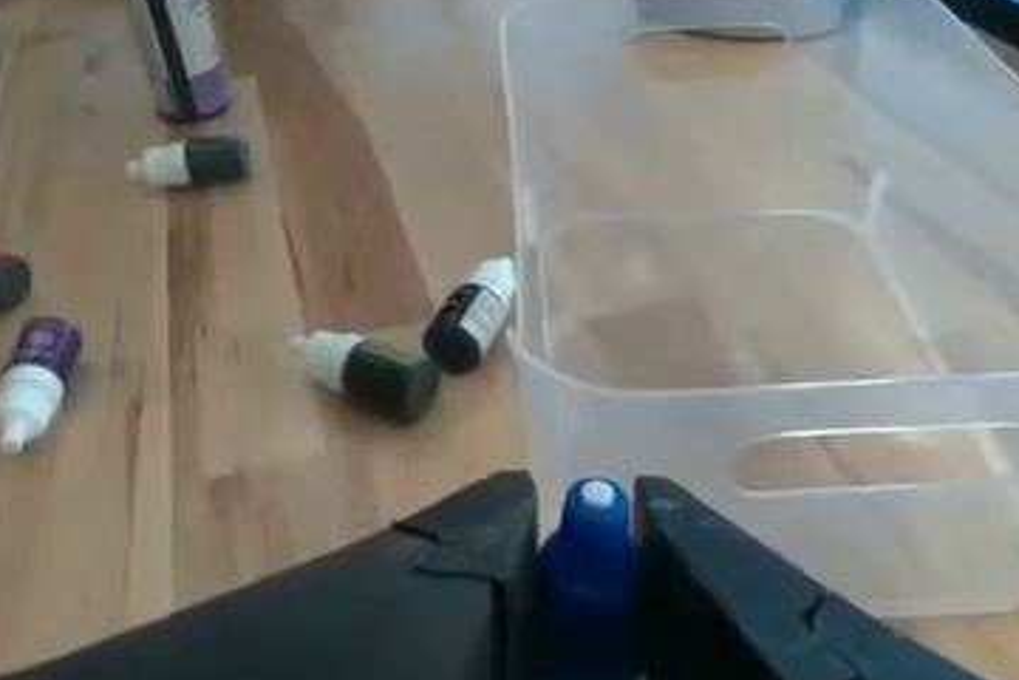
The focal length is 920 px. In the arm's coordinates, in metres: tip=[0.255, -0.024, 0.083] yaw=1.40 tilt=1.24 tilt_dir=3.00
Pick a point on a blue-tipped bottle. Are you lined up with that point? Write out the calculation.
Blue-tipped bottle: at (593, 587)
Going straight down, the gripper lands: below the image
Error right in the image: about -0.001 m
Error up in the image: about -0.016 m (as if seen from straight overhead; perspective puts the point's pixel above the landing spot)
Image right, in the arm's axes = (cos(yaw), sin(yaw)) = (cos(1.40), sin(1.40)) = (0.170, 0.985)
Image up, in the arm's axes = (-sin(yaw), cos(yaw)) = (-0.985, 0.170)
Move = error right * image right + error up * image up = -0.001 * (0.170, 0.985) + (-0.016) * (-0.985, 0.170) = (0.016, -0.004) m
New position = tip + move = (0.255, -0.024) + (0.016, -0.004) = (0.271, -0.028) m
Length of the move = sqrt(0.016^2 + (-0.004)^2) = 0.016 m
Lined up (within 0.02 m)? 0.016 < 0.02, so yes
